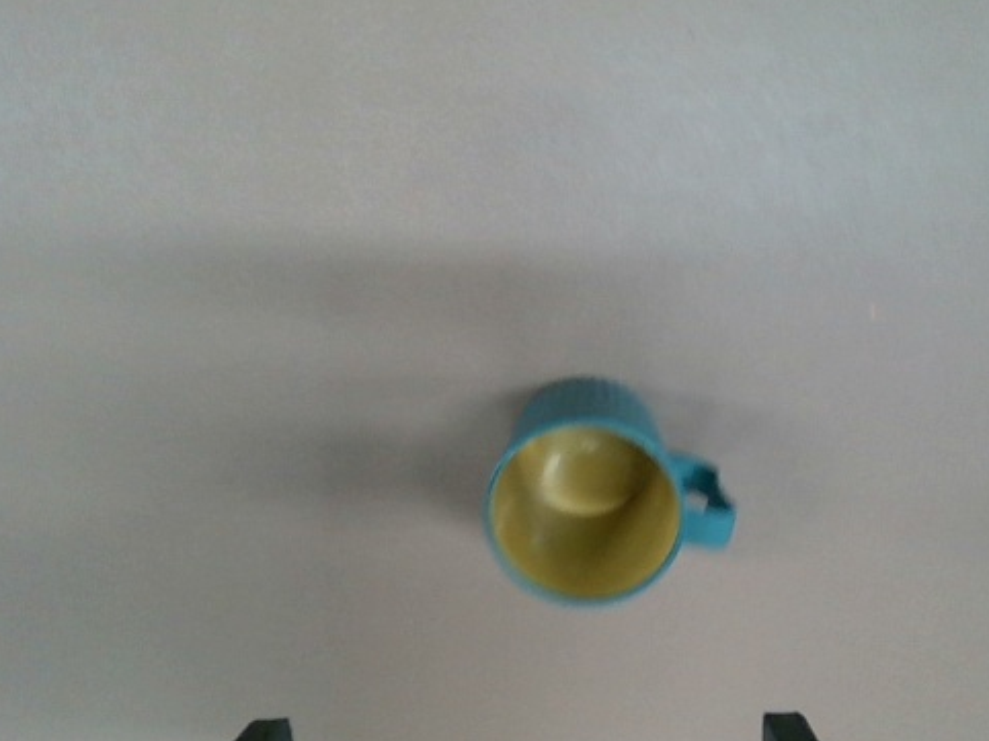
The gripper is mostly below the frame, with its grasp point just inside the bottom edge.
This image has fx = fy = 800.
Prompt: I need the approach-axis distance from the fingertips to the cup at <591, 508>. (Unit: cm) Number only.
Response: 23.3

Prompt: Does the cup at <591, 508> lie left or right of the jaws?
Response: right

